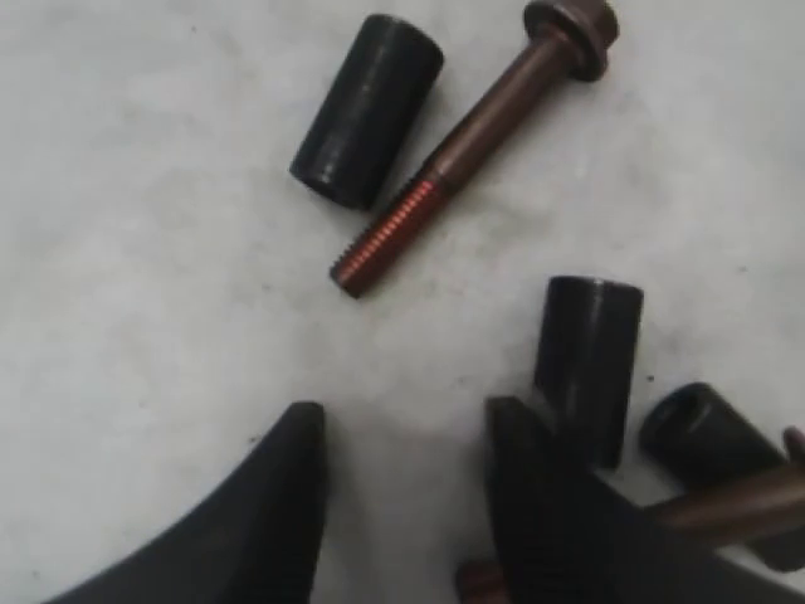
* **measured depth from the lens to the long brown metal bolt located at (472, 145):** 12 centimetres
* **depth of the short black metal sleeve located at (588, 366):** 12 centimetres
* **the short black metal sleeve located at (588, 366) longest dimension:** 3 centimetres
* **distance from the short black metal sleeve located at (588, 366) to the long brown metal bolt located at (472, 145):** 5 centimetres
